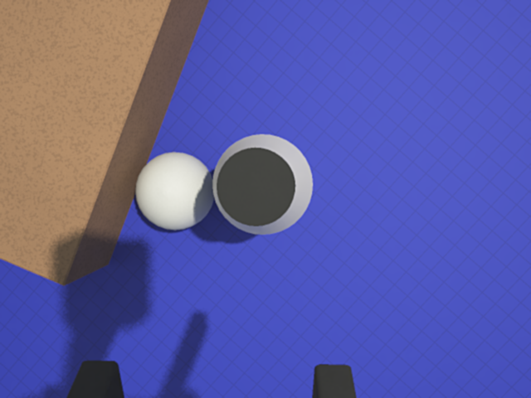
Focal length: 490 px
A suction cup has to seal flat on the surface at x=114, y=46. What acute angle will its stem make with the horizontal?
90°
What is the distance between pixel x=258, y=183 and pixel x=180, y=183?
7.7 cm
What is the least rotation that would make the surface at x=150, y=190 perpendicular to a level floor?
67°
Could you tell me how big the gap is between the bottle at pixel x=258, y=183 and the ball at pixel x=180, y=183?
0.9 cm
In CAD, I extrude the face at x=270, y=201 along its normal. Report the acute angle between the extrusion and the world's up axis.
0°
